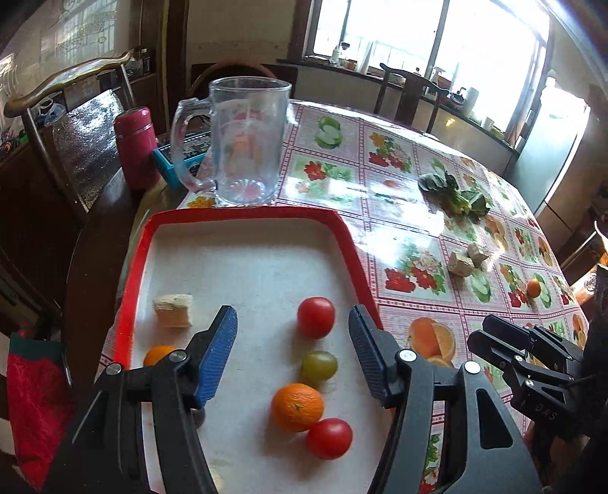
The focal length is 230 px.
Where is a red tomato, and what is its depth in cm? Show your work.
Pixel: (315, 317)
Endpoints: (296, 318), (335, 318)
Size in the image = 335 − 296 = 39 px
Actual size ≈ 3.0 cm
Depth = focal length × actual size / size in the image = 230 × 3.0 / 39 = 17.7 cm
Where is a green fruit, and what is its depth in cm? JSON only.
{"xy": [319, 365], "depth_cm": 15.2}
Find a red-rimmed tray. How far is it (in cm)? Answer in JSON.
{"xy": [243, 214], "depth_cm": 23.9}
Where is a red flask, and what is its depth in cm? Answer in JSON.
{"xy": [137, 146], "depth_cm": 27.4}
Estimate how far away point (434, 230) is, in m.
0.306
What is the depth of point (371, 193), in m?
0.334
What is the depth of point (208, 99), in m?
0.173
